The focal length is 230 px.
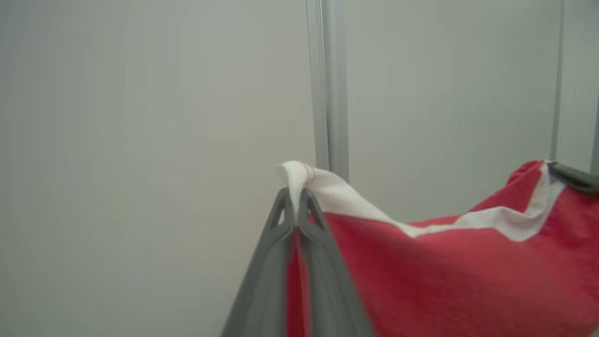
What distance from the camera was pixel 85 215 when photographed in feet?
1.011

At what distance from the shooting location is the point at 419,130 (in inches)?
16.47

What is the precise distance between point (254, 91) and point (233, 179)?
14.1cm

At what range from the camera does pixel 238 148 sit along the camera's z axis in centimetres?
36.0

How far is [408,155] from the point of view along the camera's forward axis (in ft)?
1.405

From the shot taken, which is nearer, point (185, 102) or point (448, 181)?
point (185, 102)

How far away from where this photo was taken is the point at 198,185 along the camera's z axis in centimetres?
35.1

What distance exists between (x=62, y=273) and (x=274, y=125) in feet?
1.227

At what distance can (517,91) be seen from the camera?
0.511m

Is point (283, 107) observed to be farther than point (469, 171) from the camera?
No

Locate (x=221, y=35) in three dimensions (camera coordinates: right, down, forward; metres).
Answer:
(-0.112, -0.186, 0.332)

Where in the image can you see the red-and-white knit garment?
(444,276)

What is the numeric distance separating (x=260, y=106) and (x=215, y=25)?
0.427 feet

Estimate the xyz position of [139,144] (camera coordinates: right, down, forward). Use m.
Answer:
(-0.226, -0.026, 0.322)

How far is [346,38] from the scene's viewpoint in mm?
371

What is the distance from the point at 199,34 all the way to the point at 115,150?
0.202 m

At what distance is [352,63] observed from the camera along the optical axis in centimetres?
37.7
